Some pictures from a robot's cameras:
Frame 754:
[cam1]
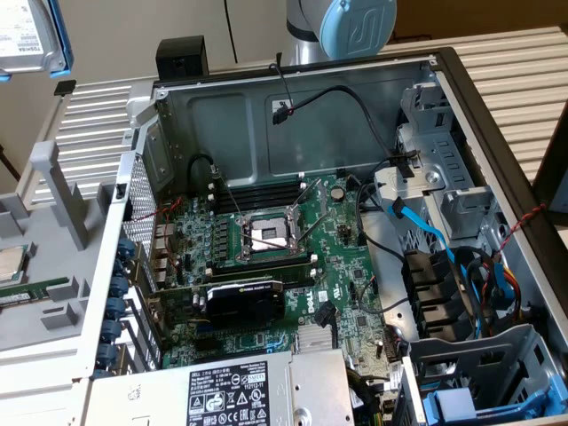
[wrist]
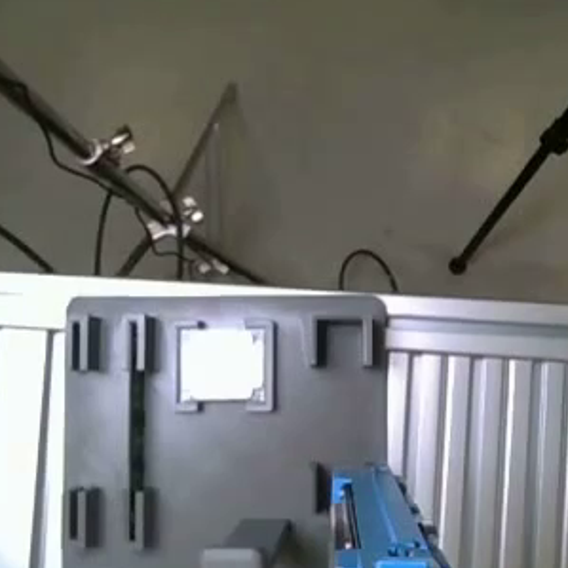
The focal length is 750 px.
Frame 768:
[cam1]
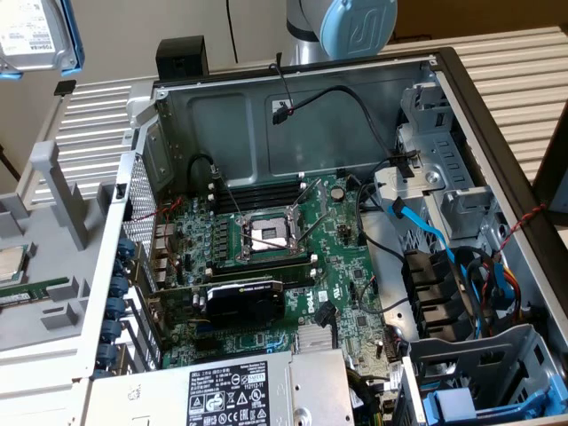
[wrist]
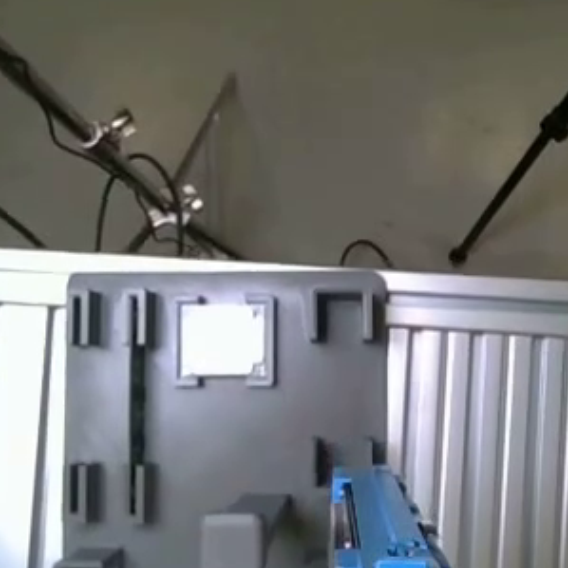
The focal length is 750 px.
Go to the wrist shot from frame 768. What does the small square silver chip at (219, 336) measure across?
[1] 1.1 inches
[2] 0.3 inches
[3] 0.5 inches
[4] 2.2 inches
4
